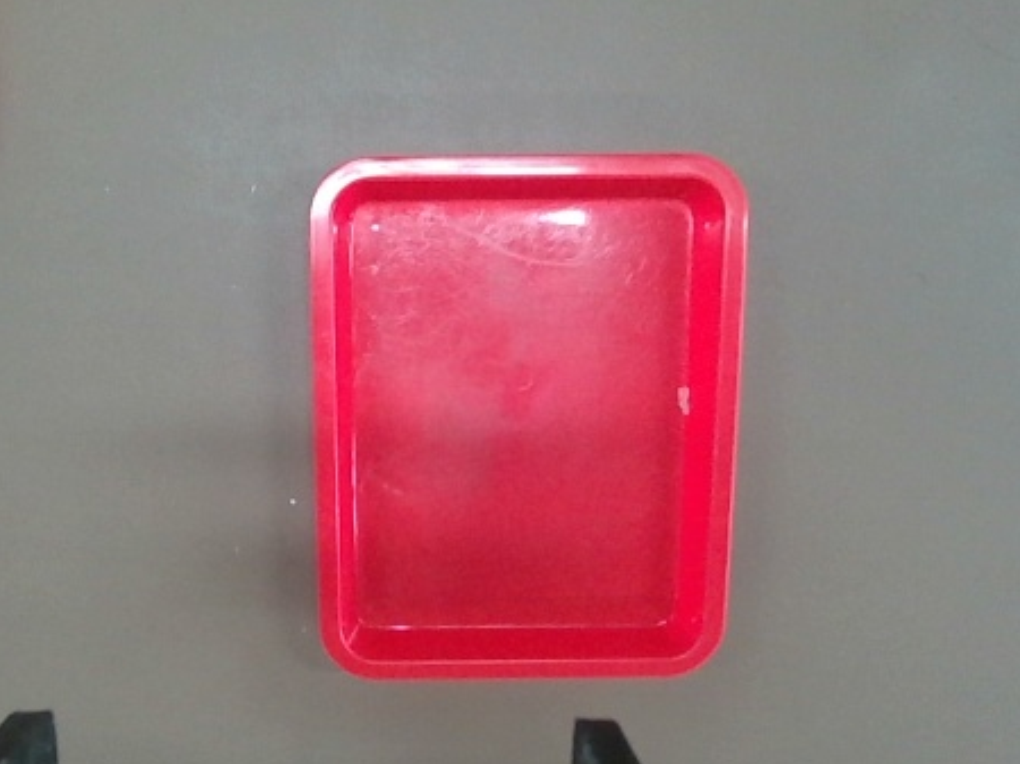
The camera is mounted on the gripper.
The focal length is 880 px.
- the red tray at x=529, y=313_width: 26.3 cm
